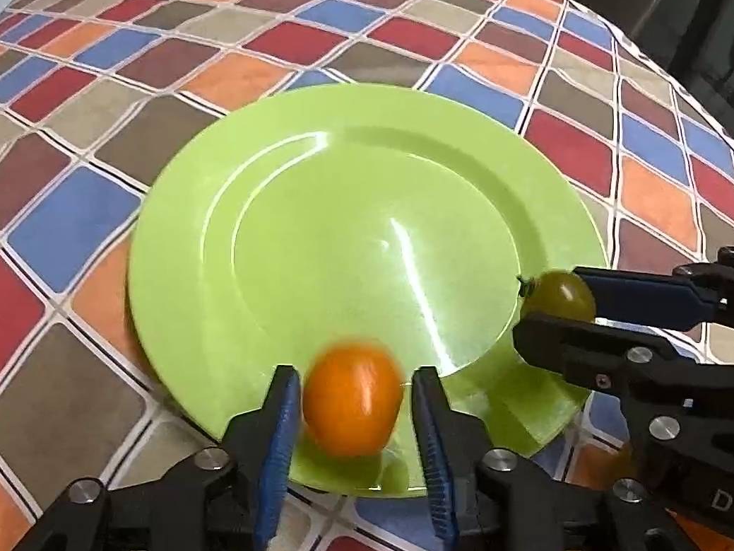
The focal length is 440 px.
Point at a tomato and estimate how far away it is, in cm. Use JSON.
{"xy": [354, 389], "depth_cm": 10.7}
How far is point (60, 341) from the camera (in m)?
0.161
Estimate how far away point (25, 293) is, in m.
0.172
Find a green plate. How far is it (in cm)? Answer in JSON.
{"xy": [318, 217], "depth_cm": 20.5}
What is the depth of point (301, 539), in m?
0.130
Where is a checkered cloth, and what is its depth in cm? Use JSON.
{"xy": [63, 150], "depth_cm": 23.2}
